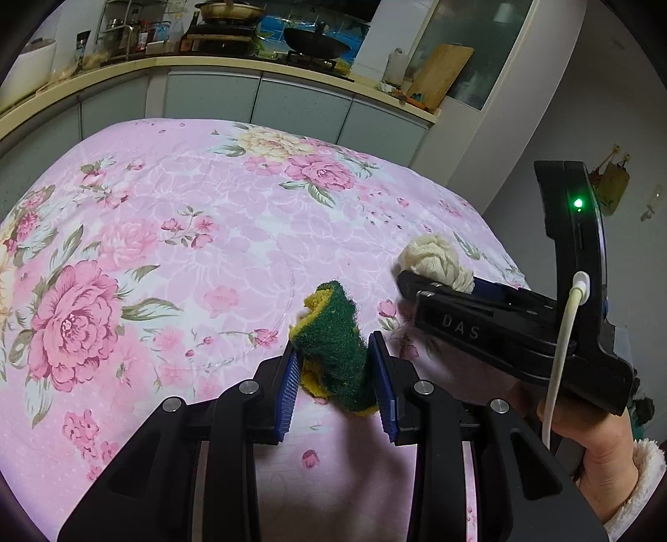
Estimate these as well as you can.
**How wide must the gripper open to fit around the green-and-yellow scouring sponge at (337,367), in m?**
0.026 m

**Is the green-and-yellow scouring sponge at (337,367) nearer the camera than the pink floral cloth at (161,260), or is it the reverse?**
the green-and-yellow scouring sponge

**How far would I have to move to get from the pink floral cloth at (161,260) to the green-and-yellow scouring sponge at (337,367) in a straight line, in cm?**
12.1 cm

